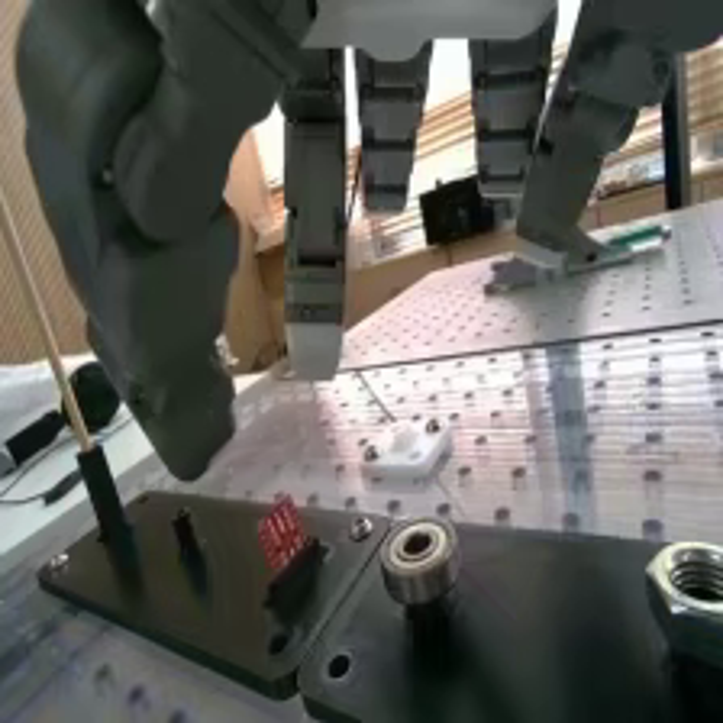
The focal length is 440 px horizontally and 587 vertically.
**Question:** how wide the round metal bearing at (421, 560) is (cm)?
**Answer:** 2.3 cm

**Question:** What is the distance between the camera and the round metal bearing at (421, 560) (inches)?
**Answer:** 5.1 in

